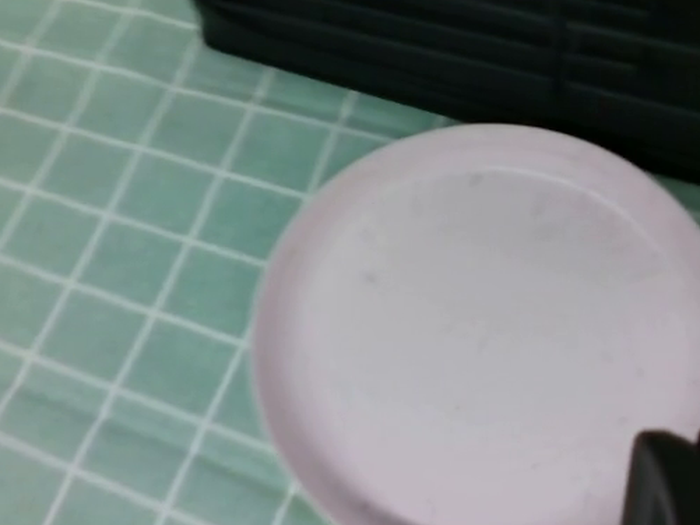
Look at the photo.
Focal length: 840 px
**Range to the plate at (495,346)?**
14.3 inches

**At what distance from the camera does the rack at (467,38) appear?**
16.4 inches

**What distance is point (59,197) from the camera at?**
17.2 inches

**What's the depth to point (377,205)?**
15.3 inches

**From this vantage point, how far off is point (236,493)?**
14.3 inches

